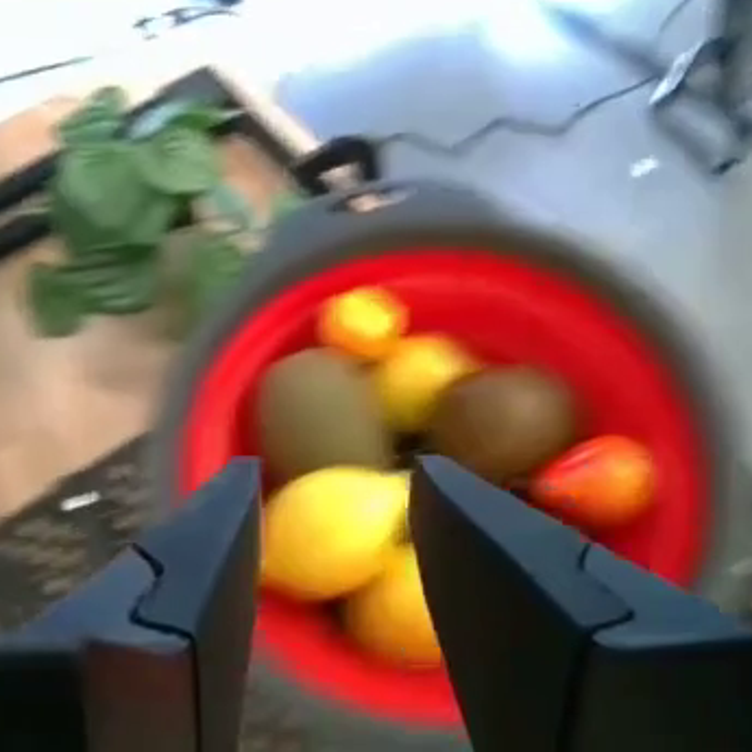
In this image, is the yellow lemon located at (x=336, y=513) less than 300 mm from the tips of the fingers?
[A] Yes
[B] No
[A] Yes
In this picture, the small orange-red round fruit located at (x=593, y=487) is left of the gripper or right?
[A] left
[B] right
[B] right
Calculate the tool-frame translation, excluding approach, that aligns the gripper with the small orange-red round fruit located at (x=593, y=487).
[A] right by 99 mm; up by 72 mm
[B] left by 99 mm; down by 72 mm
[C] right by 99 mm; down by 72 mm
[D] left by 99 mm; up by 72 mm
[C] right by 99 mm; down by 72 mm
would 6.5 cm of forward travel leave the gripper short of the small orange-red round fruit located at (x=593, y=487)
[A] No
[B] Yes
[B] Yes
